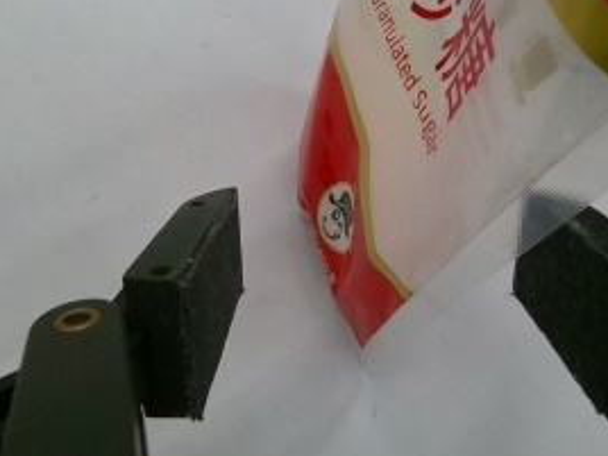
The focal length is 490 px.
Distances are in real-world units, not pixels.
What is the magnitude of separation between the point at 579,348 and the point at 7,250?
0.577ft

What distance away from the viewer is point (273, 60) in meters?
0.240

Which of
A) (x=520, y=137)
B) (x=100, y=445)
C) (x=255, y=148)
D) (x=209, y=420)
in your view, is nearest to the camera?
(x=100, y=445)

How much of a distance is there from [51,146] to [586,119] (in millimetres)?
190

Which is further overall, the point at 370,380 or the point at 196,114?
the point at 196,114

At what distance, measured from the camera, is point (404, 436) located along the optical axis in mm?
167

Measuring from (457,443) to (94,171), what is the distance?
168mm

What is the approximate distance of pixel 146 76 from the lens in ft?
0.724

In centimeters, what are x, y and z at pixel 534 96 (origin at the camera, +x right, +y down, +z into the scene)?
(3.8, -2.2, 7.8)

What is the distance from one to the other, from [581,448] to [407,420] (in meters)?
0.068

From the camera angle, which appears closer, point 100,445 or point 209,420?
point 100,445

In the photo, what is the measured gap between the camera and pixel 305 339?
178mm

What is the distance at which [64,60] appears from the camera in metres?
0.217

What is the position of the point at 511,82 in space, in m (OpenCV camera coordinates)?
(0.037, -0.026, 0.084)

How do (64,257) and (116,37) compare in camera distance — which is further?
(116,37)

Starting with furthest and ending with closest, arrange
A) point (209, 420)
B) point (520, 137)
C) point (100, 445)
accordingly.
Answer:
1. point (209, 420)
2. point (520, 137)
3. point (100, 445)

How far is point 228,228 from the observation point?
3.97 inches

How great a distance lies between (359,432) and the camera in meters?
0.166

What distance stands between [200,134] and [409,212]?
0.120 metres

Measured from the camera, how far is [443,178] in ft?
0.354

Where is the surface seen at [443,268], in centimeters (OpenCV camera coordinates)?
(3.2, 0.9, 11.0)

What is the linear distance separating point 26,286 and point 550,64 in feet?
0.554

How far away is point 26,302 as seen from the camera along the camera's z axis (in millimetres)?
168
